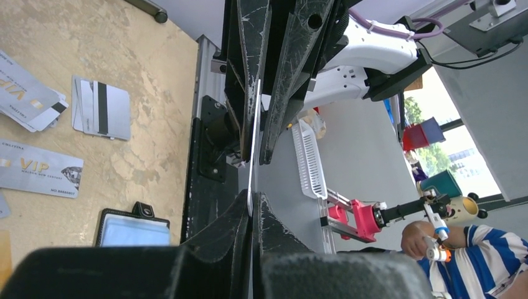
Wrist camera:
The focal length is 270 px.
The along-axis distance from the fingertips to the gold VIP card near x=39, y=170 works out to 10.9 centimeters.
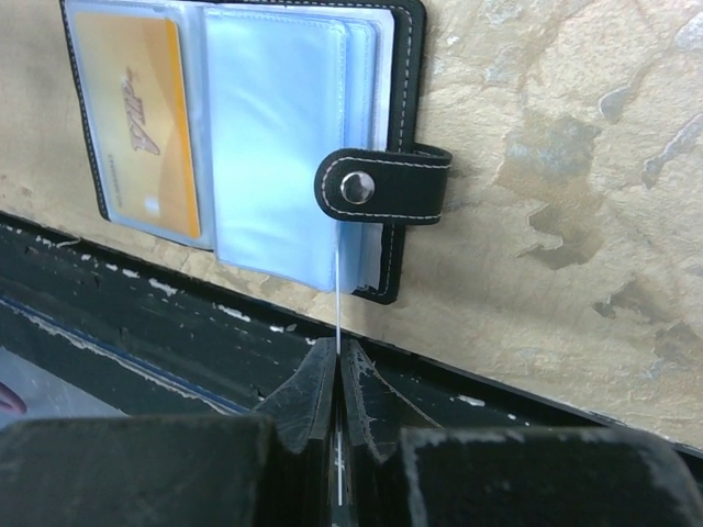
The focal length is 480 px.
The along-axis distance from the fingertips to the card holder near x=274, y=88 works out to 7.2 centimeters.
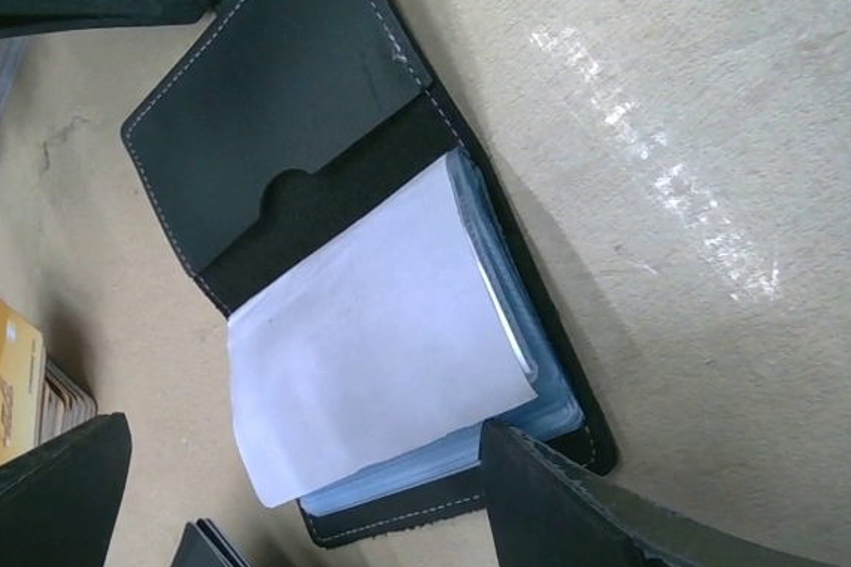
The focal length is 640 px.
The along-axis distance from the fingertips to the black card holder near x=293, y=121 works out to 8.1 centimeters.
